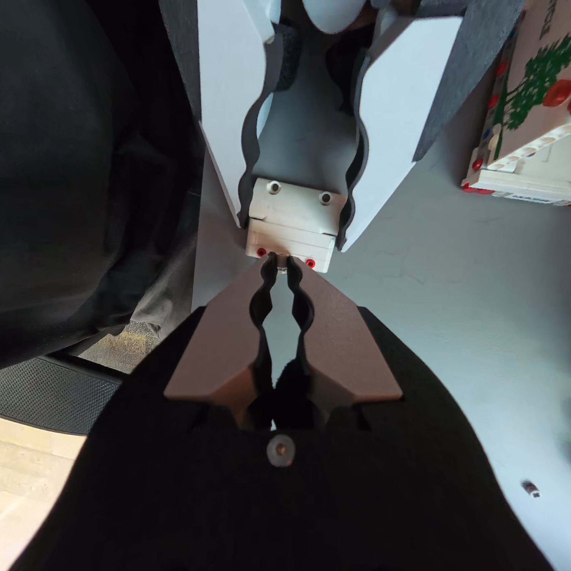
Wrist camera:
Distance from camera: which is greater, the spot at pixel column 288, row 377 or the spot at pixel column 136, row 249?
Answer: The spot at pixel column 136, row 249
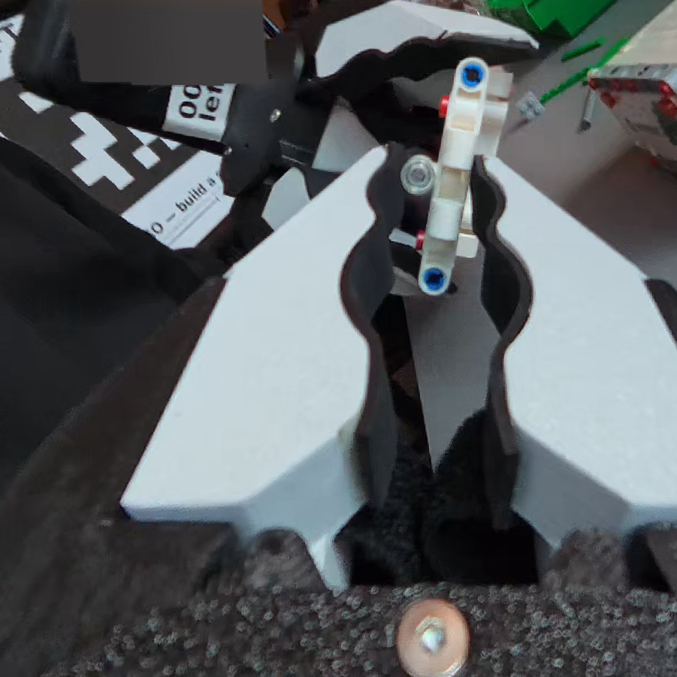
Distance from camera: which is greater, the spot at pixel column 472, row 51 or the spot at pixel column 551, row 414?
Answer: The spot at pixel column 472, row 51
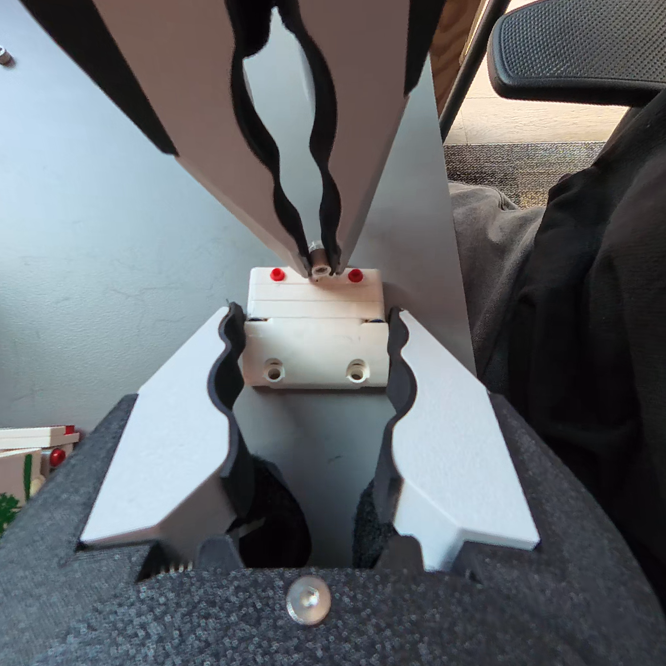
Distance from camera: which is greater, the spot at pixel column 115, row 228 or the spot at pixel column 305, row 12?
Answer: The spot at pixel column 115, row 228
